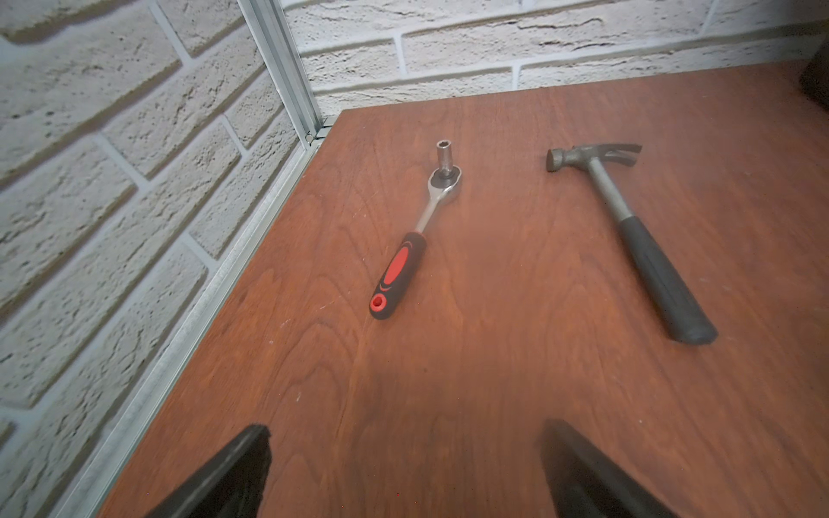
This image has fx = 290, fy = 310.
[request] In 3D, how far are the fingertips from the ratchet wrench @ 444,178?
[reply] roughly 20.4 centimetres
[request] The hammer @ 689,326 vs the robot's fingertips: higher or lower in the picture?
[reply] higher
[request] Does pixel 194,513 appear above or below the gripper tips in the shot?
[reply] below
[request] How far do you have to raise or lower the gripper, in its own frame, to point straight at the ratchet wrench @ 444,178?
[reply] up 3.6 centimetres
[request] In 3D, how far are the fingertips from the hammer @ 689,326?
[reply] roughly 15.6 centimetres
